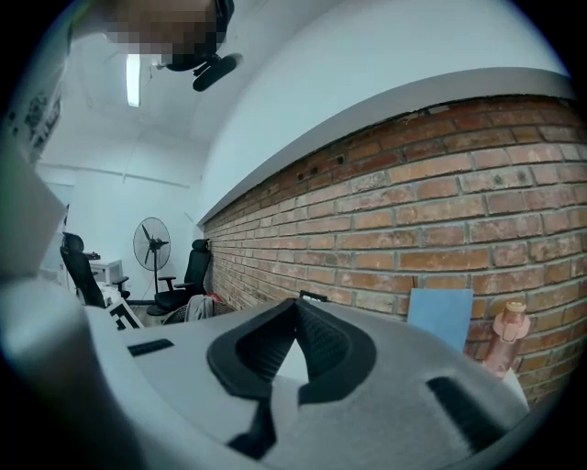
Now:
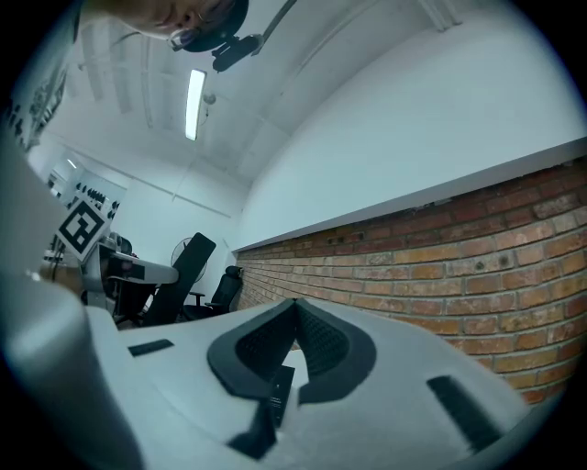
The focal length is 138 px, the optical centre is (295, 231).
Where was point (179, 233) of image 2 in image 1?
[136, 216]
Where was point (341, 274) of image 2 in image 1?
[320, 212]
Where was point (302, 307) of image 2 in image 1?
on the gripper
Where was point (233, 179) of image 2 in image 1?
[187, 144]
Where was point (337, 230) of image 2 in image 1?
[308, 162]
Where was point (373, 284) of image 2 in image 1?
[365, 215]
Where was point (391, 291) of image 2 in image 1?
[392, 220]
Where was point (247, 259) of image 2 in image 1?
[212, 228]
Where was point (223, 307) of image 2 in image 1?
[196, 286]
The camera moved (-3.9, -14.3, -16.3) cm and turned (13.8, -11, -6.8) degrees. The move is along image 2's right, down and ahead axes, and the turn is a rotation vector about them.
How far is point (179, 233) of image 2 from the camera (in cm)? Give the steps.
In image 1: (136, 216)
Lens distortion: too large to triangulate
Depth ≈ 214.4 cm
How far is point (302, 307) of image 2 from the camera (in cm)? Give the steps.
In image 1: it moves with the camera, so can't triangulate
Depth ≈ 9.7 cm
